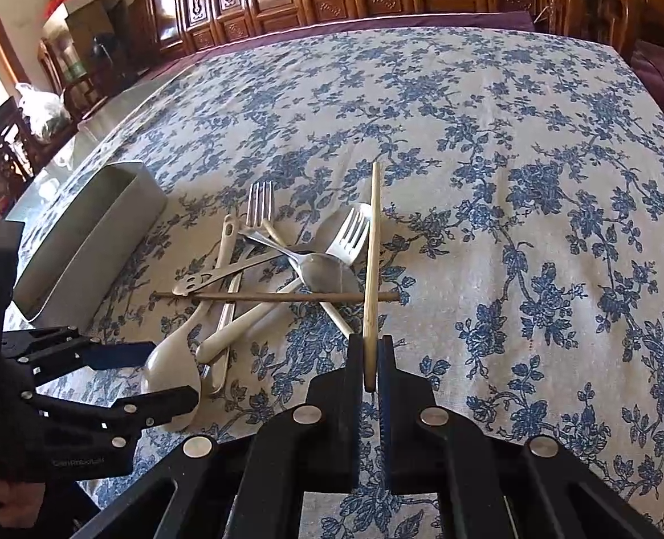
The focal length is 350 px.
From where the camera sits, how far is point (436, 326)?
0.199 meters

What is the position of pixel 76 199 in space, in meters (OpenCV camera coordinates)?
(-0.320, -0.082, 0.345)

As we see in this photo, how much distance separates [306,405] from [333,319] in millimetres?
133

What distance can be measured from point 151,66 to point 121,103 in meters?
1.118

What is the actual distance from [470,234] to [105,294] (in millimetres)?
334

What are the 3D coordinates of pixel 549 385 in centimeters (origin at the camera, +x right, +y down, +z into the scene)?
(11.6, 6.5, 15.7)

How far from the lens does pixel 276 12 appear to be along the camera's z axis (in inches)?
46.45

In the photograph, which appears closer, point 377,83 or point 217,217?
point 217,217

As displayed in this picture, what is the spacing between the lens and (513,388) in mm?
163

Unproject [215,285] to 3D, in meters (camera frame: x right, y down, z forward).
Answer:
(-0.091, 0.013, 0.264)

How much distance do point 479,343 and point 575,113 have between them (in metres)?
0.296

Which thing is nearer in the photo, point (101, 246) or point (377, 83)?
point (101, 246)

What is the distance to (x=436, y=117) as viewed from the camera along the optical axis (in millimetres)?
327

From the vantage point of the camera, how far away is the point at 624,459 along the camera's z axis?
0.379 feet

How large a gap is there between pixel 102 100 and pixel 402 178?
190.7cm

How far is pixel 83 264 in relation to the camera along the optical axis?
0.270 meters

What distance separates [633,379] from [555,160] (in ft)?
0.651

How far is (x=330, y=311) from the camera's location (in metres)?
0.220

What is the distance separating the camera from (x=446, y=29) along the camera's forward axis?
0.505 m

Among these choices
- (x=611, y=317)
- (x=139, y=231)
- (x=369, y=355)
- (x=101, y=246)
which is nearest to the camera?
(x=369, y=355)

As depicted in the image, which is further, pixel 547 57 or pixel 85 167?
pixel 85 167

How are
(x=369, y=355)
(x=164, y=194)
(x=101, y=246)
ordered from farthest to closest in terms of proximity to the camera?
(x=164, y=194) > (x=101, y=246) > (x=369, y=355)

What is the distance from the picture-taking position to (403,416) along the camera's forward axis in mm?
81
